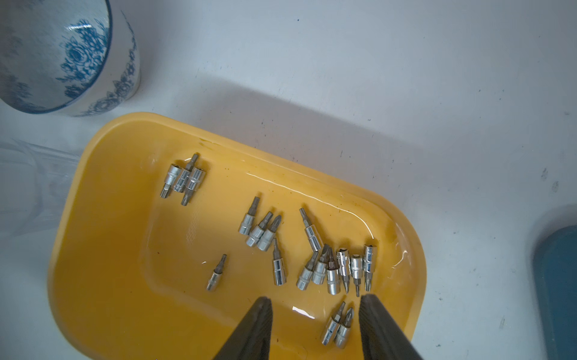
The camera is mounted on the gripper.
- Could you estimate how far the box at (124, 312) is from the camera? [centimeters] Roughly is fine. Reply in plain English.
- From the viewpoint of this photo, the box at (124, 312) is 18 centimeters away.
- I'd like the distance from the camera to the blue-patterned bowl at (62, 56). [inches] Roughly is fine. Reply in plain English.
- The range from the camera to the blue-patterned bowl at (62, 56) is 8 inches.
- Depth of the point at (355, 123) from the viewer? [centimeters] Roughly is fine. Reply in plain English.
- The point at (355, 123) lies at roughly 19 centimeters from the camera.
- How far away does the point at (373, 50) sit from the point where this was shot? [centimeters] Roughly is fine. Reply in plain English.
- Relative to the camera, the point at (373, 50) sits at a depth of 19 centimeters.
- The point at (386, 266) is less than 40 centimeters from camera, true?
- Yes.
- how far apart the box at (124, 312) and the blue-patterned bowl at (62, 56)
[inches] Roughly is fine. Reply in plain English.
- Between the box at (124, 312) and the blue-patterned bowl at (62, 56), the distance is 9 inches.
